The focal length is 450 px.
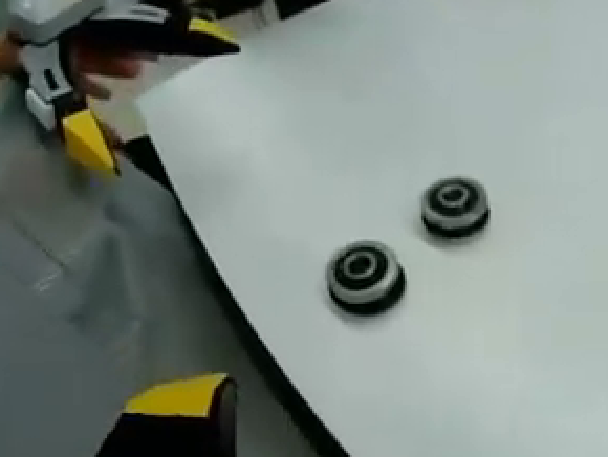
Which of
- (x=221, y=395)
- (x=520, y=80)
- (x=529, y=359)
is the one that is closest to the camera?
(x=221, y=395)

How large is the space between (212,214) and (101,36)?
167 mm

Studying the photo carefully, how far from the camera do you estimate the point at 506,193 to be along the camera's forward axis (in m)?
0.271

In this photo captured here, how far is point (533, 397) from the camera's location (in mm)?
180

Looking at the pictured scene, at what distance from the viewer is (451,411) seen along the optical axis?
0.192 meters

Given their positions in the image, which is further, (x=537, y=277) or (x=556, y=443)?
(x=537, y=277)

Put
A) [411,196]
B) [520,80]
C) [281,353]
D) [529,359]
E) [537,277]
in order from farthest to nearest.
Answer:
[520,80]
[411,196]
[281,353]
[537,277]
[529,359]

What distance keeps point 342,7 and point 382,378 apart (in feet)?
1.962

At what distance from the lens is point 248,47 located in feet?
2.029

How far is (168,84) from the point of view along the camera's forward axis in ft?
1.992

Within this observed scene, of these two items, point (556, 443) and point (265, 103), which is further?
point (265, 103)

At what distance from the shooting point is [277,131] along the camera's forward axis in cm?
41.6

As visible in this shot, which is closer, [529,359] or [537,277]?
[529,359]

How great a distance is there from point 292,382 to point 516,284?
0.444 ft

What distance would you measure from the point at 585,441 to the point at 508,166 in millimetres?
200

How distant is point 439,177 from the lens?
0.995 feet

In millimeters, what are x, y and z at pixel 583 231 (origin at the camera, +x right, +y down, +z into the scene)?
(166, 6, 229)

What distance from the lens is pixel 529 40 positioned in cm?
40.9

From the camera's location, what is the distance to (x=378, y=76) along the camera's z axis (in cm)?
43.7

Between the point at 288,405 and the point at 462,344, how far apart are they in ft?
0.340

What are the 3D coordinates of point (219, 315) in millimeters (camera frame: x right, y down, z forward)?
(-60, 59, 297)

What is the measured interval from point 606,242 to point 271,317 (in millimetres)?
208

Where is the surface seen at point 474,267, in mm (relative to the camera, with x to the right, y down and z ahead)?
(97, 24, 242)
